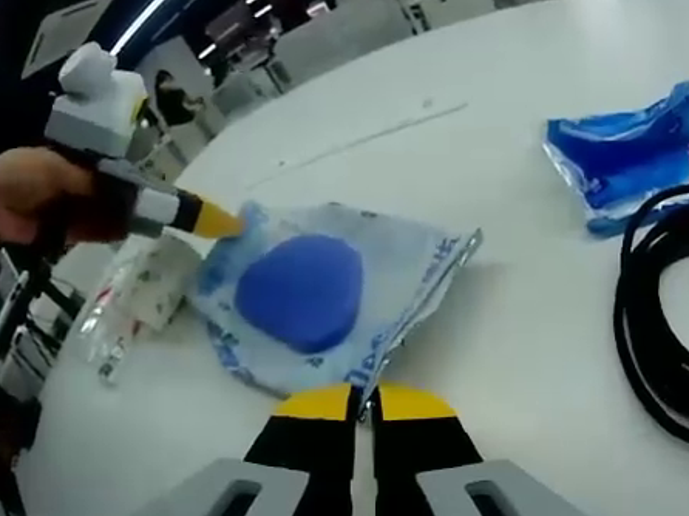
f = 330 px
The depth of the spot at pixel (556, 132) is 144mm.
From the viewpoint of this photo, the spot at pixel (207, 217) is 231mm away.
The real-world distance between the spot at pixel (550, 20) and the spot at pixel (556, 132) is approximately 499mm.
From the camera's viewpoint, the closer of the spot at pixel (178, 5) and the spot at pixel (433, 8) is the spot at pixel (433, 8).
Relative to the camera, the spot at pixel (470, 45) sits at a depth of 435mm.
Taking depth into account, the spot at pixel (539, 283) and the spot at pixel (433, 8) are 2976mm apart.
Measured from the camera, the spot at pixel (550, 20) sits behind the spot at pixel (539, 283) by 251mm.
